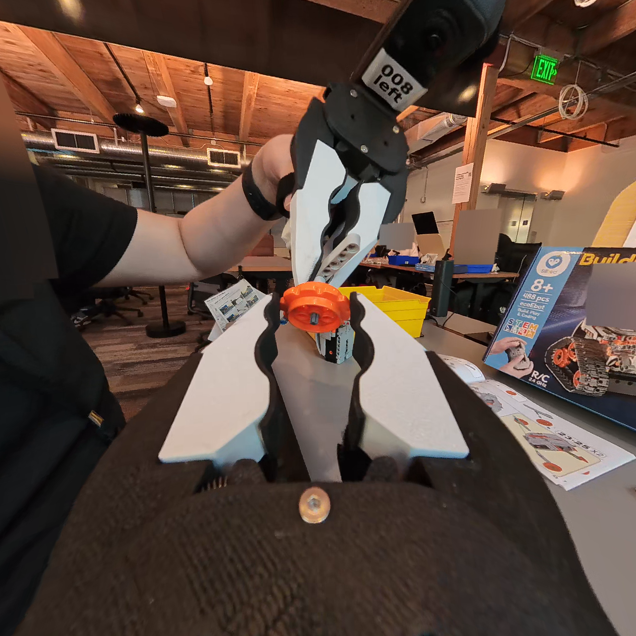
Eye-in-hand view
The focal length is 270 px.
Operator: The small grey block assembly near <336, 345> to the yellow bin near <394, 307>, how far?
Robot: 19 cm.
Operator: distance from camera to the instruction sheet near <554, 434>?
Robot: 33 cm.
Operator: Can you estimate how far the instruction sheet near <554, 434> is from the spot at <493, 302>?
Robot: 265 cm.
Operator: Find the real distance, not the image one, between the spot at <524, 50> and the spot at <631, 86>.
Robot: 204 cm.
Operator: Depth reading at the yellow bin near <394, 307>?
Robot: 62 cm.
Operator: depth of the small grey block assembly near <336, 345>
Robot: 51 cm.
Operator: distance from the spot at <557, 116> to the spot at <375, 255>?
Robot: 463 cm.
